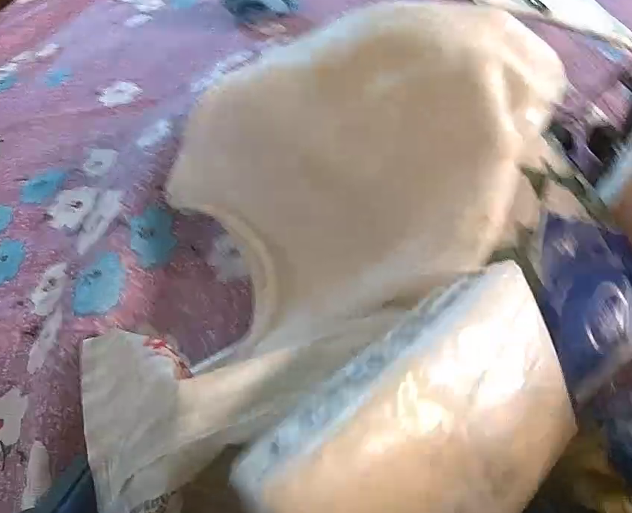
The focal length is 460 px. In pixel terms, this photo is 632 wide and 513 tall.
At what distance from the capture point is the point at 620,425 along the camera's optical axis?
8.9cm

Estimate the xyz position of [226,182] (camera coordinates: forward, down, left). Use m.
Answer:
(0.134, -0.022, 0.026)

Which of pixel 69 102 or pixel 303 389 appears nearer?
pixel 303 389

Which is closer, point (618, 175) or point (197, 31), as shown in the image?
point (618, 175)

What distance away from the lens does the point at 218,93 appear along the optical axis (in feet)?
0.427

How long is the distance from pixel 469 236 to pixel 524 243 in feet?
0.071

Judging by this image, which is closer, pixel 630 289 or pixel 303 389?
pixel 303 389

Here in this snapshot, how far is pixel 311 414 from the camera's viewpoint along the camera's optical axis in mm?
67

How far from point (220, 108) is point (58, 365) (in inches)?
3.43

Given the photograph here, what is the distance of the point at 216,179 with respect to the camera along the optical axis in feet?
0.446

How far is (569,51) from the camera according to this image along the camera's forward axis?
28.5 cm

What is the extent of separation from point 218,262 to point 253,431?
0.079 metres

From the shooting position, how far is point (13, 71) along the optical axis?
255 millimetres

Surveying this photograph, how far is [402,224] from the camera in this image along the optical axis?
10.4cm

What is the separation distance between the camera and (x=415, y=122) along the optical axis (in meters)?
0.102

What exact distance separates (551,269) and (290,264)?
0.224 ft

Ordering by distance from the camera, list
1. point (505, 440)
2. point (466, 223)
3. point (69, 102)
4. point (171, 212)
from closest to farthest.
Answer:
point (505, 440) < point (466, 223) < point (171, 212) < point (69, 102)

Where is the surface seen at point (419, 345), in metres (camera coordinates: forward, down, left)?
(0.072, 0.014, -0.017)

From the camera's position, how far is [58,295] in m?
0.136

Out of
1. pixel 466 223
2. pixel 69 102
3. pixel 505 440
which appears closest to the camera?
pixel 505 440

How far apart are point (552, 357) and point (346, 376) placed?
0.147 feet

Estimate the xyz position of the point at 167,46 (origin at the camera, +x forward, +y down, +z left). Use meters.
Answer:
(0.258, -0.135, 0.091)

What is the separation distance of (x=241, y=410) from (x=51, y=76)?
0.269 metres
